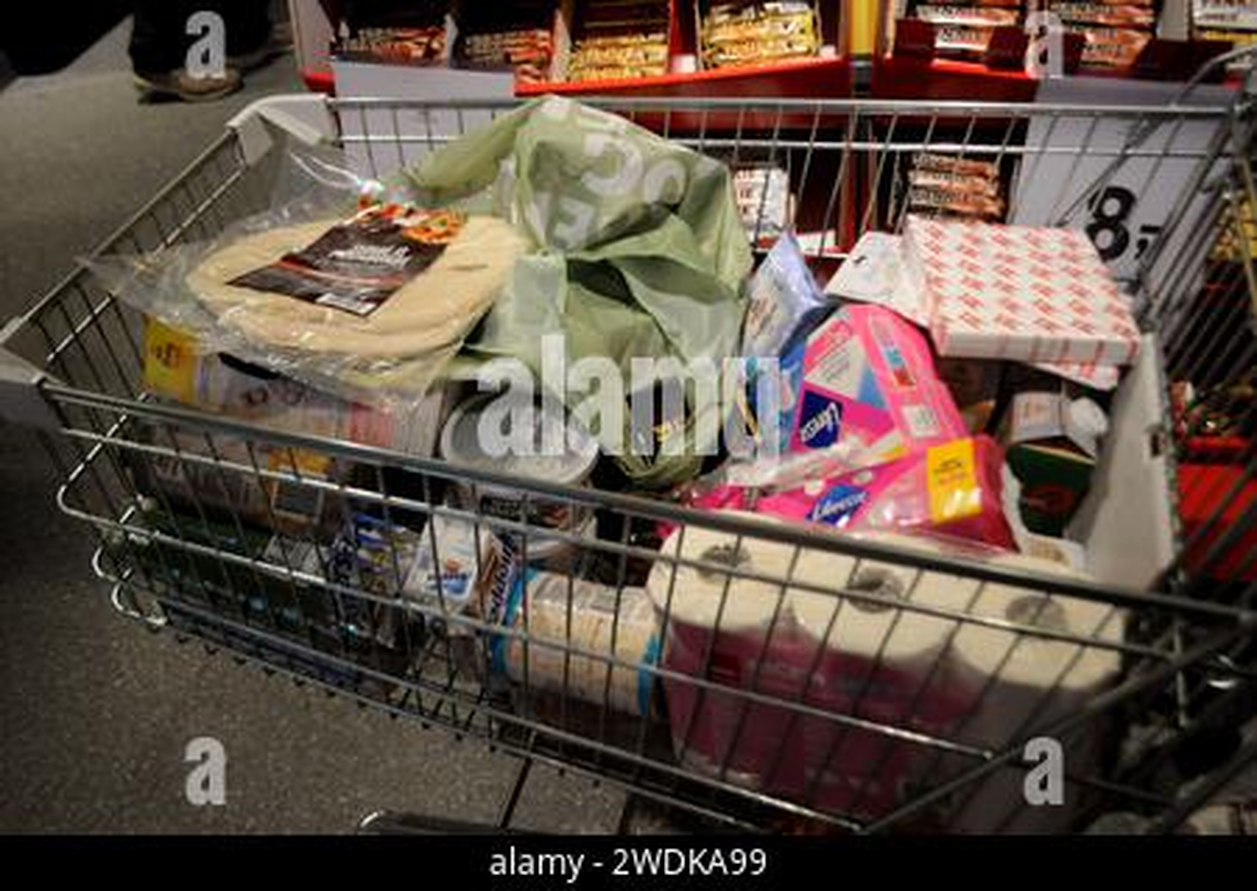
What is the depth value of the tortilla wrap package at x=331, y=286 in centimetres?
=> 86.8 centimeters.
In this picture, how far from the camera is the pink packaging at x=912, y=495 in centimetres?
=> 78.8 centimeters.
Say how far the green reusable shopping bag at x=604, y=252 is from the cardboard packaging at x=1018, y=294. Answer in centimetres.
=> 34.6 centimeters.
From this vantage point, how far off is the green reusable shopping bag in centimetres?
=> 95.5 centimeters.
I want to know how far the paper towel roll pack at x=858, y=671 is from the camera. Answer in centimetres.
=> 73.1 centimeters.
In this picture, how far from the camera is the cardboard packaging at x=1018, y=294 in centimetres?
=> 89.8 centimeters.
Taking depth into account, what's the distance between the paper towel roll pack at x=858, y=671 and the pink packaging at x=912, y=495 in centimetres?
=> 13.7 centimeters.
